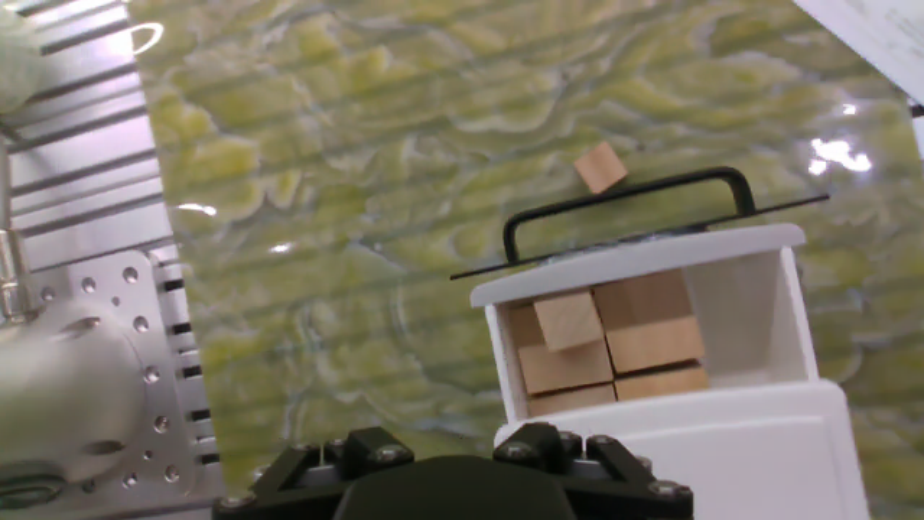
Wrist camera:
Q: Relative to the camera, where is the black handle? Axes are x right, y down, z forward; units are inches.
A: 5.5, -1.7, 13.8
